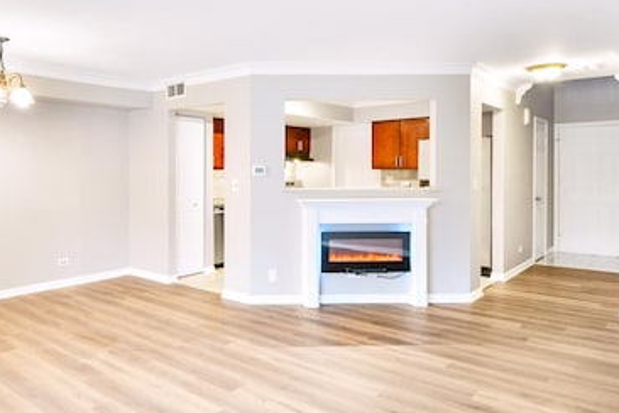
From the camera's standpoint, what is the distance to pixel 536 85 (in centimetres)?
777

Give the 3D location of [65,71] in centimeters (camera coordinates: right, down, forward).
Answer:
(-270, -148, 527)

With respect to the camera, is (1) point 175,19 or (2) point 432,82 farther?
(2) point 432,82

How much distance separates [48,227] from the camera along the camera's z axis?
5.70 meters

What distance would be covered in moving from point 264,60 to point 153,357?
3.03 metres

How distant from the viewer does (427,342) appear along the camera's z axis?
452cm

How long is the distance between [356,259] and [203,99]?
2.46m

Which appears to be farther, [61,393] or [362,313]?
[362,313]

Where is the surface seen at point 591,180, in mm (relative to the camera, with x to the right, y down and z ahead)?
(4053, -413, 8355)

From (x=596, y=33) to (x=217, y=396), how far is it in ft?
13.3

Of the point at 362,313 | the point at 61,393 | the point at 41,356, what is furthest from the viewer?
the point at 362,313

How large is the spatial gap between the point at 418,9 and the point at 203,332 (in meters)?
3.13

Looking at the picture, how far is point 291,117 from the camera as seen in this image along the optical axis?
7.33 meters

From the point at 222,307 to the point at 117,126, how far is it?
2.84 m

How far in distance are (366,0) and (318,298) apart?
3.14 metres

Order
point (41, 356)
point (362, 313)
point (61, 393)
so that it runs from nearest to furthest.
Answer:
1. point (61, 393)
2. point (41, 356)
3. point (362, 313)

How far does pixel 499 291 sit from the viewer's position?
6.37 m

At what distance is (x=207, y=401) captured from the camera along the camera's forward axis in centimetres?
322

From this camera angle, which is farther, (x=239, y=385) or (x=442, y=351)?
(x=442, y=351)

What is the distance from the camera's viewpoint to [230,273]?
18.6ft

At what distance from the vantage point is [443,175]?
18.6 feet

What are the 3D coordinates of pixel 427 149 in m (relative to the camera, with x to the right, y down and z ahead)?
(1.58, -0.80, 7.50)

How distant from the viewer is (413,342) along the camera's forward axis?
4.50 meters
